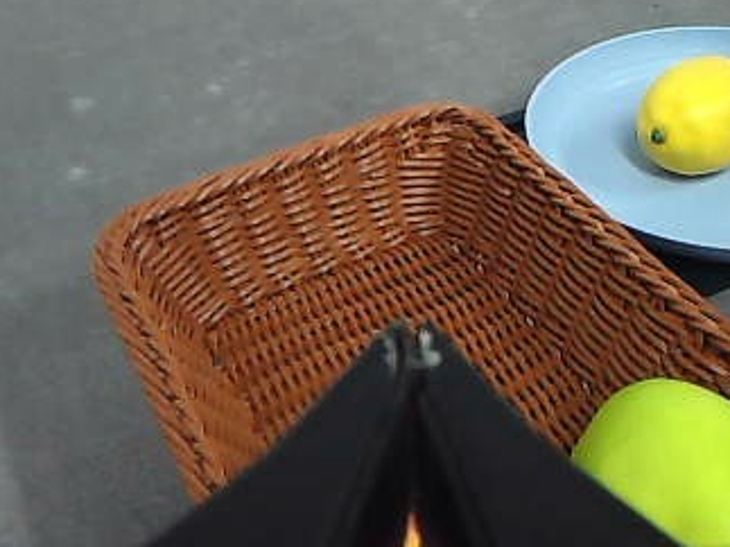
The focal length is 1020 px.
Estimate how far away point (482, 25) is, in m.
0.681
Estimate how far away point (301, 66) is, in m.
0.655
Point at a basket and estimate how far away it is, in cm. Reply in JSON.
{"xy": [351, 242], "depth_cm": 49.3}
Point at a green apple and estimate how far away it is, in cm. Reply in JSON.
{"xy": [692, 466], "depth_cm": 30.4}
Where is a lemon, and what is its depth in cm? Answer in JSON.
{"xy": [704, 116], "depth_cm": 50.1}
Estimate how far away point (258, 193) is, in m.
0.469
